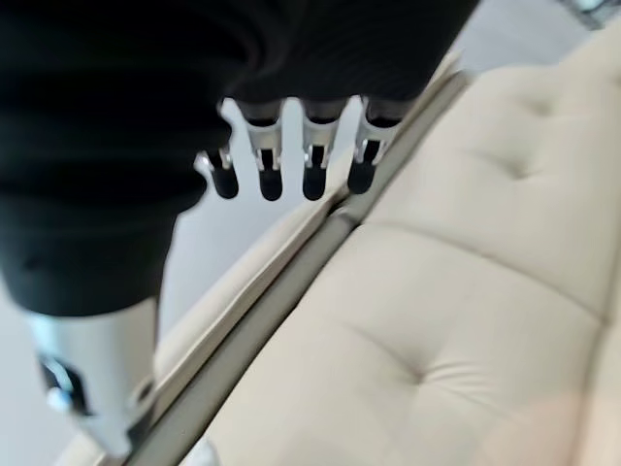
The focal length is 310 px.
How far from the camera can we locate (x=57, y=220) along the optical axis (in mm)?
53

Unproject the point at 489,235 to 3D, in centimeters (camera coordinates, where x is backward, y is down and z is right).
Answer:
(-49.2, -2.0, 30.9)

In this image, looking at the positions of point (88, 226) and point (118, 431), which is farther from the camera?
point (118, 431)

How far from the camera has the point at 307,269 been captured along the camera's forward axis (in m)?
0.521

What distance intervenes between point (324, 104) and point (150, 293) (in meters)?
0.080

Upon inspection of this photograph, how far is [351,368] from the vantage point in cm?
40.1

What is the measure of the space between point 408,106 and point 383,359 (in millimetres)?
374

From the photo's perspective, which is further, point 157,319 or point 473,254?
point 473,254

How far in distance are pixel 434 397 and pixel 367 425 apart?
0.297 feet

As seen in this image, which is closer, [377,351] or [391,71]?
[391,71]

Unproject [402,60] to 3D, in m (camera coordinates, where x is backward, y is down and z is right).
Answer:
(-0.072, -0.044, 0.025)

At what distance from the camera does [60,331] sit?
2.65 inches

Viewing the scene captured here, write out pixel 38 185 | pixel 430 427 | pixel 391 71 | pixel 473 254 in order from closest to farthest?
pixel 38 185
pixel 391 71
pixel 430 427
pixel 473 254

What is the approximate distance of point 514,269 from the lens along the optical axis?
1.508ft

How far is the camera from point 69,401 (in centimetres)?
8.0

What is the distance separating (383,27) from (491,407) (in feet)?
1.409

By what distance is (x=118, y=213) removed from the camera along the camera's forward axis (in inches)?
2.16

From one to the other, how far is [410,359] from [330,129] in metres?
0.363

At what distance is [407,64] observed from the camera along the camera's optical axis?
0.242 feet

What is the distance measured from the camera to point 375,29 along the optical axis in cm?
6.4

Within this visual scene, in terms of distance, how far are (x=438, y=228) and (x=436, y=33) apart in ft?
1.639

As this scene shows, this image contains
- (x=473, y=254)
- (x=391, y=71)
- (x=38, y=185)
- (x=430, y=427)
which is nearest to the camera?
(x=38, y=185)

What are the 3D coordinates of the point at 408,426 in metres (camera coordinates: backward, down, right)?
(-0.357, 0.207, 0.130)
